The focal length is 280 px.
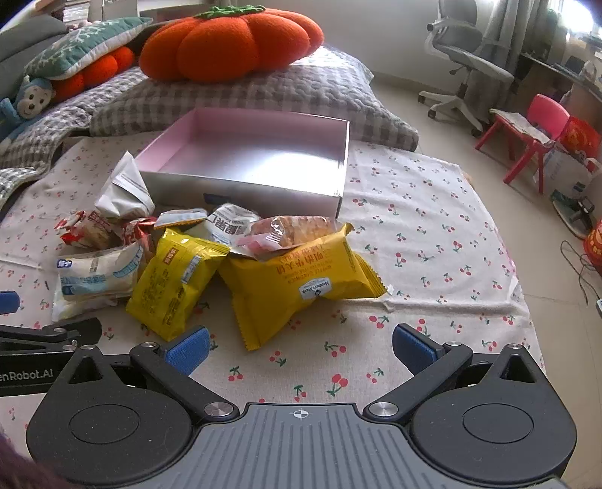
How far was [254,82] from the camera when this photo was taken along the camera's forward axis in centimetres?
41.5

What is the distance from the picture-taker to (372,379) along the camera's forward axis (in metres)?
0.195

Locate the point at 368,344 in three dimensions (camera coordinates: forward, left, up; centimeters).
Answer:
(21.4, -5.4, -6.8)

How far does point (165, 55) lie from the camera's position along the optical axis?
0.348 metres

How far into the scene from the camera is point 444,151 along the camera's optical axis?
1.161 m

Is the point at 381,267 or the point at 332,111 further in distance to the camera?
the point at 332,111

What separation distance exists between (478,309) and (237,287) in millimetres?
231

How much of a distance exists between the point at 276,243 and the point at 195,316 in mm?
93

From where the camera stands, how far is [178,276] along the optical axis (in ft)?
0.643

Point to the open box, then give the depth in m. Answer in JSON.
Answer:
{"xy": [245, 188], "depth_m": 0.264}

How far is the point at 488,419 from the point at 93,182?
1.613 feet

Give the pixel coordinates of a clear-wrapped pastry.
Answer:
[290,231]

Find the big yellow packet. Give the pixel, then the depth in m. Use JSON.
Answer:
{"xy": [297, 278], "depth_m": 0.199}

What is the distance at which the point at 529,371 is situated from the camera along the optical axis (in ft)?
0.199

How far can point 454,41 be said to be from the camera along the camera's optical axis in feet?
3.830

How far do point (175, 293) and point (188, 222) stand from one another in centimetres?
6.6

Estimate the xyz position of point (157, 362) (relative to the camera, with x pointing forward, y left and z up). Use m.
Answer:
(0.077, 0.046, -0.033)

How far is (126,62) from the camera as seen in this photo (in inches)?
22.39

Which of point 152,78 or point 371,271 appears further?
point 152,78

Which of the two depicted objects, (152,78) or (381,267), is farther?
(152,78)
